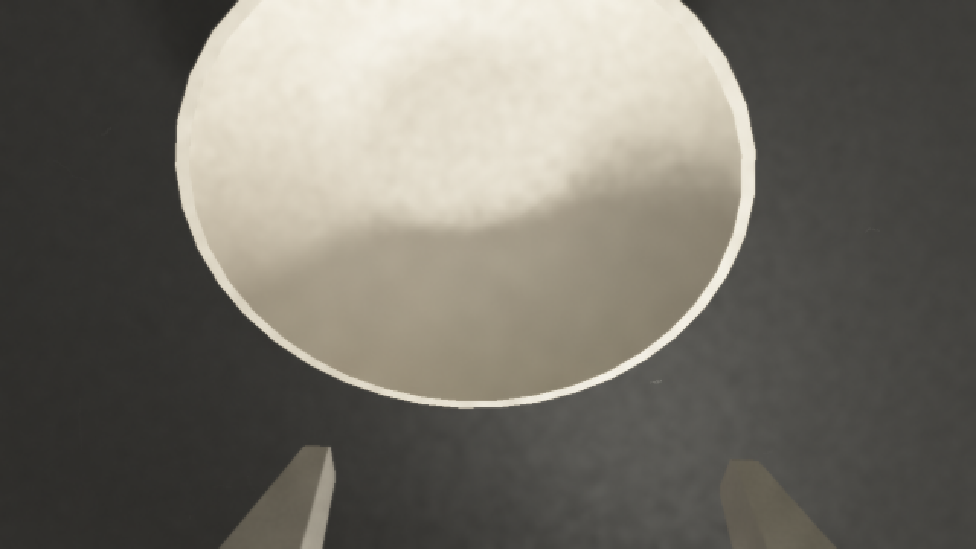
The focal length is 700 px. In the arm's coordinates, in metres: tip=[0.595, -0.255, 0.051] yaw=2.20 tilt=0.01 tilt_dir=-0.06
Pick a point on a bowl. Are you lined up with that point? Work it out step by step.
Bowl: at (467, 186)
Spot straight below the gripper: (520, 185)
Offset right in the image ≈ -0.016 m
Offset up in the image ≈ -0.001 m
Image right, in the arm's axes = (cos(yaw), sin(yaw)) = (cos(2.20), sin(2.20)) = (-0.589, 0.808)
Image up, in the arm's axes = (-sin(yaw), cos(yaw)) = (-0.808, -0.589)
Move = offset right × image right + offset up × image up = -0.016 × (-0.589, 0.808) + (-0.001) × (-0.808, -0.589) = (0.010, -0.012) m
New position = tip + move = (0.595, -0.255) + (0.010, -0.012) = (0.605, -0.267) m
Length of the move = √(0.010² + (-0.012)²) = 0.016 m
Lined up (within 0.02 m)? 0.016 < 0.02, so yes
